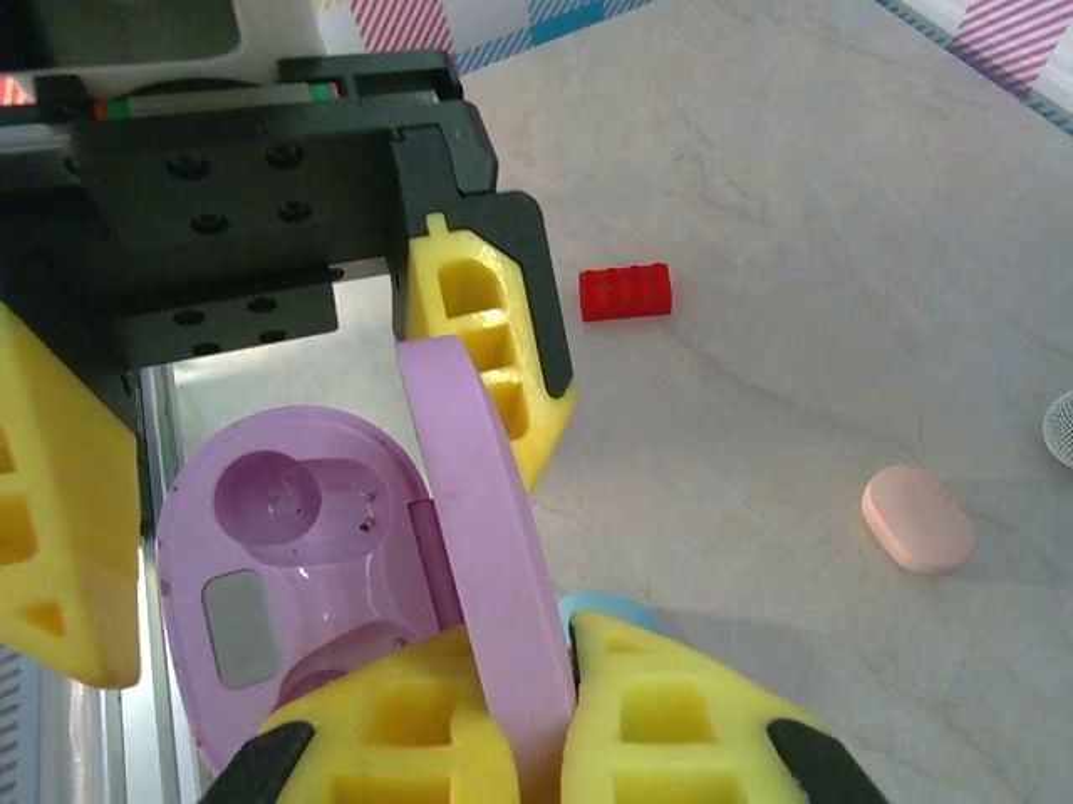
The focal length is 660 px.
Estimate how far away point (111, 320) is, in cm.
13.6
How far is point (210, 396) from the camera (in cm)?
49.5
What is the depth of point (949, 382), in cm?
41.1
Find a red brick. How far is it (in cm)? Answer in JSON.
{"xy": [624, 293], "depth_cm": 46.0}
